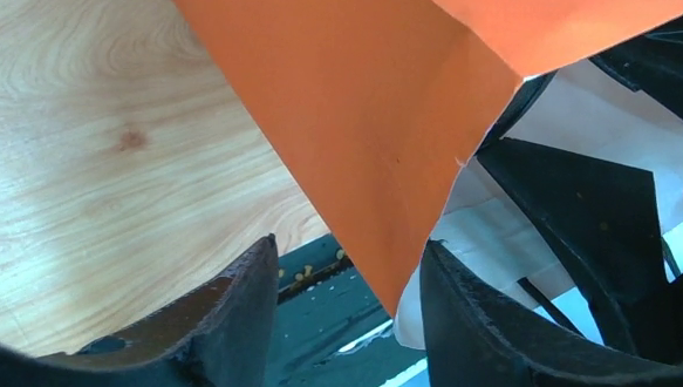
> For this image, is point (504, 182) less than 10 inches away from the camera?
Yes
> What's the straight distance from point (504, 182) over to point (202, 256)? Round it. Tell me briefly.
9 inches
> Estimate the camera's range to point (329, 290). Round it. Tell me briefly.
Close to 16 inches.
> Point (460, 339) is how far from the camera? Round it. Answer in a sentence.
That's 4 inches.
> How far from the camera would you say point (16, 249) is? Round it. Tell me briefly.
12 inches, roughly.
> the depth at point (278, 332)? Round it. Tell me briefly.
About 15 inches from the camera.
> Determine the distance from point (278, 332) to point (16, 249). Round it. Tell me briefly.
Somewhere around 7 inches.
